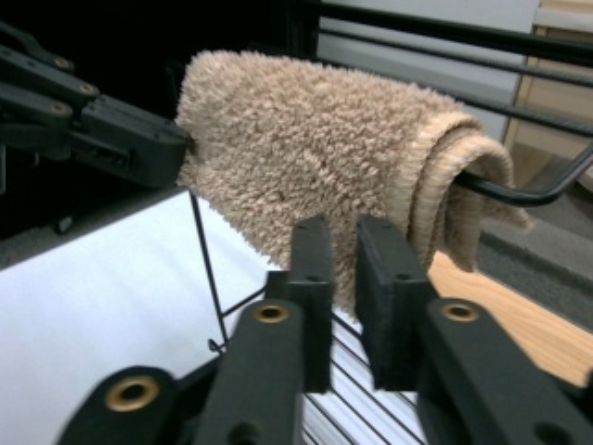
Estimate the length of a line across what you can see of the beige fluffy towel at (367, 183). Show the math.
Real size: about 13.9 cm
Edge pixels: (189, 65), (475, 255)
Size in the image = sqrt((475 - 189)^2 + (255 - 65)^2) = 343 px
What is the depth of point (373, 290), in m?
0.083
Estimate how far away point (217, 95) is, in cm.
16.4
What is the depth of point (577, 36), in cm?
103.0
